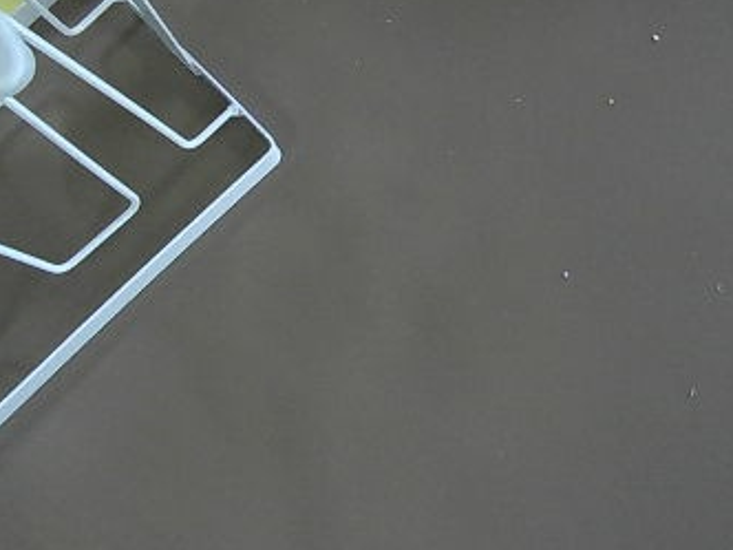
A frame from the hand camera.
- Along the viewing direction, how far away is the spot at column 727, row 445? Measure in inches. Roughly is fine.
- around 15 in
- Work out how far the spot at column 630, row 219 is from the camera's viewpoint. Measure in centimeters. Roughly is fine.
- around 41 cm
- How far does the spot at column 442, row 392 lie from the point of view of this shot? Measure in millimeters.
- around 408 mm
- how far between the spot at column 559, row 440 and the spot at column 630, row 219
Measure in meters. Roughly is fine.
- around 0.09 m
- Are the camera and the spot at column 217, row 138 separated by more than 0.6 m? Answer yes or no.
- no
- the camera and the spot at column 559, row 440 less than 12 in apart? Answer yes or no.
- no
